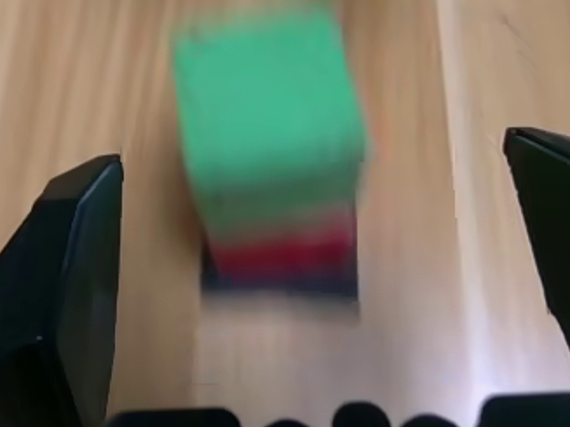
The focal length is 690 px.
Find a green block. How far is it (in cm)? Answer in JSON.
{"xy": [269, 108], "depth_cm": 16.5}
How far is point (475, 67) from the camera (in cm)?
25.2
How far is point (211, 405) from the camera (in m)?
0.20
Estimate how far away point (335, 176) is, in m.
0.17
